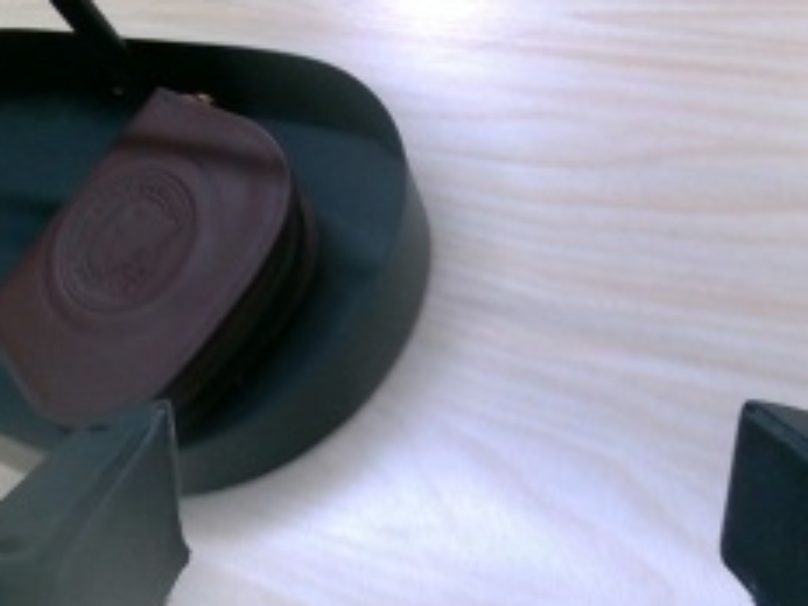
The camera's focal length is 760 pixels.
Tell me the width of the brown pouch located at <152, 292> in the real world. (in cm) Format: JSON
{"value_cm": 10}
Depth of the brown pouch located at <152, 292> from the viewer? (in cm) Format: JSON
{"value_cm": 22}
